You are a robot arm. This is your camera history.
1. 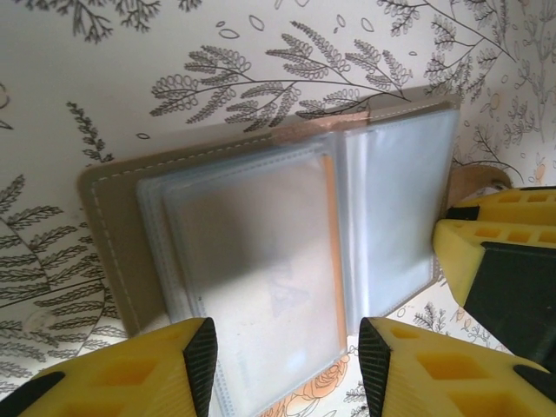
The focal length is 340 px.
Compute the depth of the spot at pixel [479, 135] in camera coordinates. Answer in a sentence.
The photo places the spot at pixel [479, 135] at a depth of 18.8 centimetres.

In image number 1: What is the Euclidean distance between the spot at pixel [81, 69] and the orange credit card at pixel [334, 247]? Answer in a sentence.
The straight-line distance between the spot at pixel [81, 69] and the orange credit card at pixel [334, 247] is 10.2 centimetres.

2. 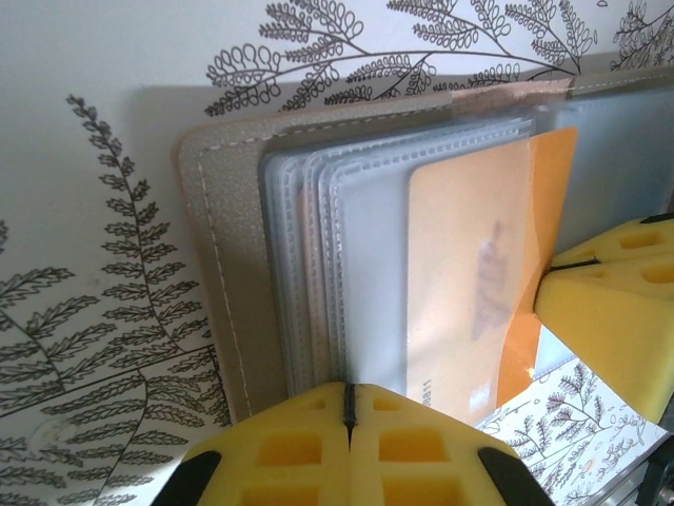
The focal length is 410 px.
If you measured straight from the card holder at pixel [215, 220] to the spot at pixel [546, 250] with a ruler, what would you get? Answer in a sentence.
Taking depth into account, the card holder at pixel [215, 220] and the spot at pixel [546, 250] are 9.1 centimetres apart.

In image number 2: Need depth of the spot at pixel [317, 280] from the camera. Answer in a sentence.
Along the camera's viewing axis, the spot at pixel [317, 280] is 7.9 centimetres out.

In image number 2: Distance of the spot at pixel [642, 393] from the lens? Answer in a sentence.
The spot at pixel [642, 393] appears at a camera distance of 9.9 centimetres.

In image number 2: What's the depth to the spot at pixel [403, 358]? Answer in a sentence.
The spot at pixel [403, 358] is at a depth of 9.7 centimetres.

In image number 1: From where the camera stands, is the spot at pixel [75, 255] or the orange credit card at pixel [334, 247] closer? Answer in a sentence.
Of the spot at pixel [75, 255] and the orange credit card at pixel [334, 247], the shallower in depth is the spot at pixel [75, 255].

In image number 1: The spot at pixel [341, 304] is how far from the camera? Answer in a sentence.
The camera sees the spot at pixel [341, 304] at a depth of 14.9 centimetres.

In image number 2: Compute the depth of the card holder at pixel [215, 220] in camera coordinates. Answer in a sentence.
From where the picture was taken, the card holder at pixel [215, 220] is about 7.3 centimetres away.

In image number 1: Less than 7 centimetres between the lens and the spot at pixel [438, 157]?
No.

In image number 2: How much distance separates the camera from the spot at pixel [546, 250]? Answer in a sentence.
The spot at pixel [546, 250] sits 11.5 centimetres from the camera.

